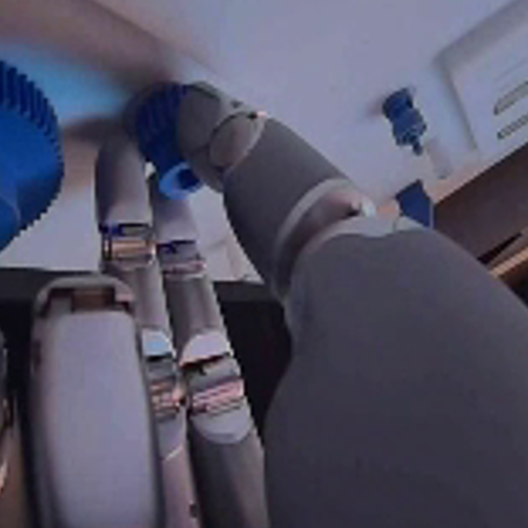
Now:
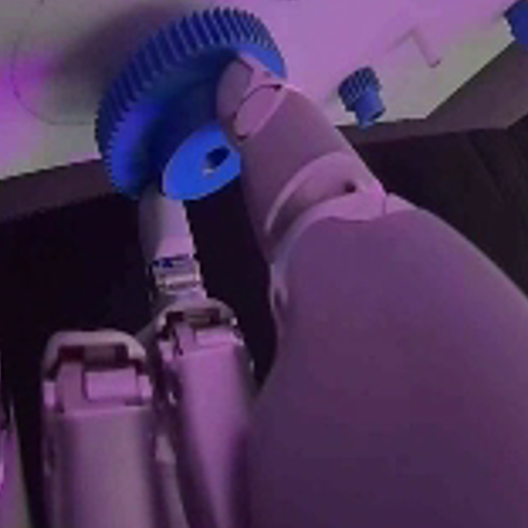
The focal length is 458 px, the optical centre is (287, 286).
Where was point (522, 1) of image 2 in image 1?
[415, 187]
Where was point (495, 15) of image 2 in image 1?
[385, 197]
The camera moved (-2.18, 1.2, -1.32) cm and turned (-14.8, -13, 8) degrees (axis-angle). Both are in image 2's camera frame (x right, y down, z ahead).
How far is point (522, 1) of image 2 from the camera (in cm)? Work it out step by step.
Same point in image 1: (415, 187)
Lens distortion: too large to triangulate
Estimated depth: about 24.4 cm
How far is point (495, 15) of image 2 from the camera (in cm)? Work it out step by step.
Same point in image 1: (385, 197)
Lens distortion: too large to triangulate
Estimated depth: about 24.8 cm
